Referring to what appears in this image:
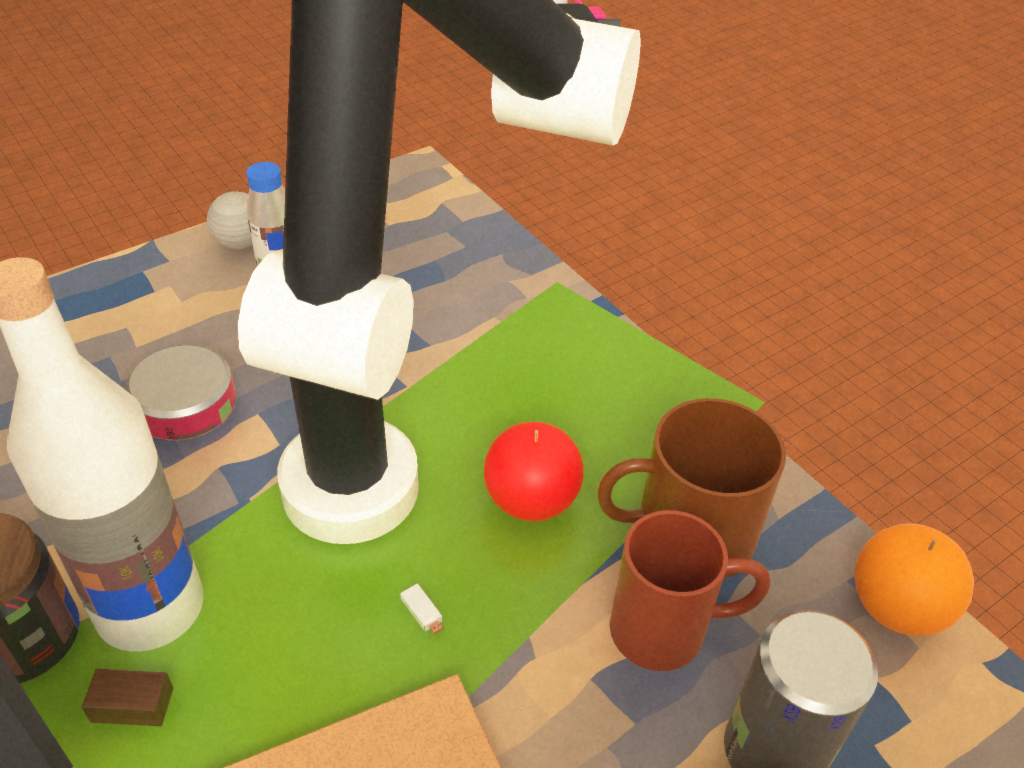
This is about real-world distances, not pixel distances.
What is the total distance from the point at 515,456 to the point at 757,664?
9.37 inches

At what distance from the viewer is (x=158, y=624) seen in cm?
67.3

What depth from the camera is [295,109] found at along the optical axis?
0.582m

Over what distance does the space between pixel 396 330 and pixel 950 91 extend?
2.778m

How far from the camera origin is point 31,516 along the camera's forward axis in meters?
0.764

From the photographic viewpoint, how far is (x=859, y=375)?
6.808 ft

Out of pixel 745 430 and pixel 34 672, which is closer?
pixel 34 672

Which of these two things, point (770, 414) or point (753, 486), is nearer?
point (753, 486)

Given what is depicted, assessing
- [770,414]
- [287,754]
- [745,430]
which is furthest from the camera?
[770,414]

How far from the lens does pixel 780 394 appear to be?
79.87 inches

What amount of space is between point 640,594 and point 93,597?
35.2 cm

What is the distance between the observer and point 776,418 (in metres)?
1.981

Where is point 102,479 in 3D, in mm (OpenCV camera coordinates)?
(-232, 54, 565)

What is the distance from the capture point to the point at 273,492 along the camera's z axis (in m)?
0.787

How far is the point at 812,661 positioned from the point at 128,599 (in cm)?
42.5

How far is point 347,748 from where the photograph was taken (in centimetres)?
61.9

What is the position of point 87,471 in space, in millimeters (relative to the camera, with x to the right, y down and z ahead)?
(-237, 49, 557)

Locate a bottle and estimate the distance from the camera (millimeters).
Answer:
(94, 475), 560 millimeters
